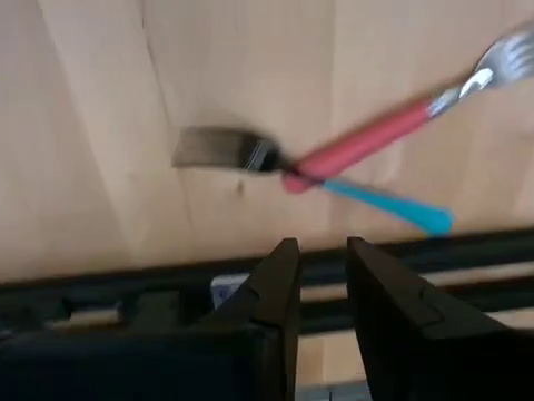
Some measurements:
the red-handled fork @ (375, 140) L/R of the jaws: right
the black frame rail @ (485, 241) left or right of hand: right
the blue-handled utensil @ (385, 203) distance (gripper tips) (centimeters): 15.3
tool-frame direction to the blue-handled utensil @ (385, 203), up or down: down
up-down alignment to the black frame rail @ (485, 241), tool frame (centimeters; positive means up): -6.9
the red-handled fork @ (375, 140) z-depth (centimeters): 21.9
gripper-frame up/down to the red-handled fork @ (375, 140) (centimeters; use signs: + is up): 1.2
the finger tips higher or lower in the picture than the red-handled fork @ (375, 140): lower
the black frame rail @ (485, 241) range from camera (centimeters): 27.1
